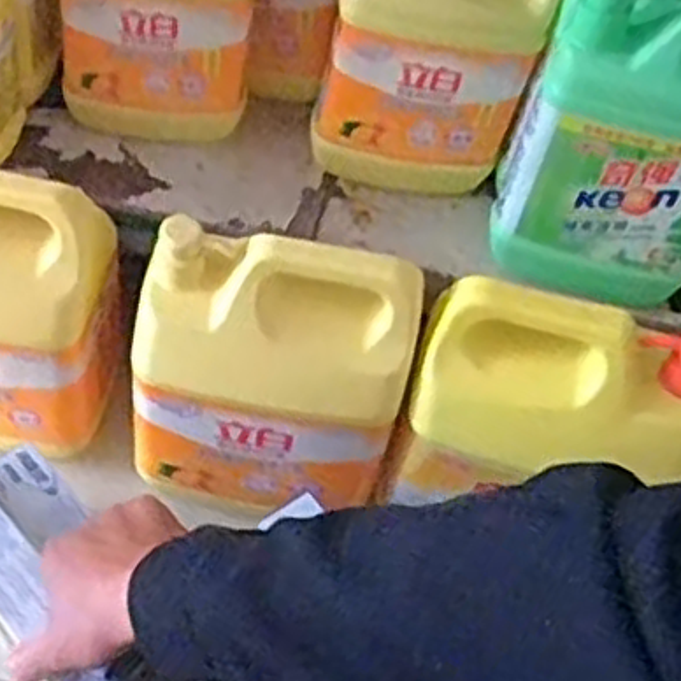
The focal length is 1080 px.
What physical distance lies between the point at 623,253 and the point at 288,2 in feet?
1.035

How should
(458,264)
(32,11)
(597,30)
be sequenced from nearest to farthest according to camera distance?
(597,30)
(32,11)
(458,264)

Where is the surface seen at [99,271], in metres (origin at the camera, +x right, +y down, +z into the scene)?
(-0.173, -0.050, 0.767)

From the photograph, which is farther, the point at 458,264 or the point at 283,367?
the point at 458,264

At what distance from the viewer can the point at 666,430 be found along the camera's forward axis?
718 millimetres

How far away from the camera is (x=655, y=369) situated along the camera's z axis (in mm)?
732

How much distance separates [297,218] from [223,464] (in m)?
0.201

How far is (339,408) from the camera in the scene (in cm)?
74.1

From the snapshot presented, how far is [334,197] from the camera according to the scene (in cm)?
87.5

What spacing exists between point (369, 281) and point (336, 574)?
30.3cm

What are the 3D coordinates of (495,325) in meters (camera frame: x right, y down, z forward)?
(0.098, -0.009, 0.718)

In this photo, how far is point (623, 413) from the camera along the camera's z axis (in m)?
0.719

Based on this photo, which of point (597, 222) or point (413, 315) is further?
point (597, 222)

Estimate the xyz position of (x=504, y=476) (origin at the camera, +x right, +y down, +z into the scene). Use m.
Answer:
(0.110, 0.093, 0.753)

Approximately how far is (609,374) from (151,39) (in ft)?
1.333

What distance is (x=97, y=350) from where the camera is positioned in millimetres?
826

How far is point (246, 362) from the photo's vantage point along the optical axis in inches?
28.88

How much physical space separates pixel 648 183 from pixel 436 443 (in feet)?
0.738

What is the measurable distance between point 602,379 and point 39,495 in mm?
380

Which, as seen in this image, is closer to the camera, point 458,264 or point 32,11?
point 32,11

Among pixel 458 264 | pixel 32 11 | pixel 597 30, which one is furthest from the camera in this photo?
pixel 458 264

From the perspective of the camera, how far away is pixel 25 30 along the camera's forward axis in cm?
78.8

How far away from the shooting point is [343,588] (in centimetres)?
45.1
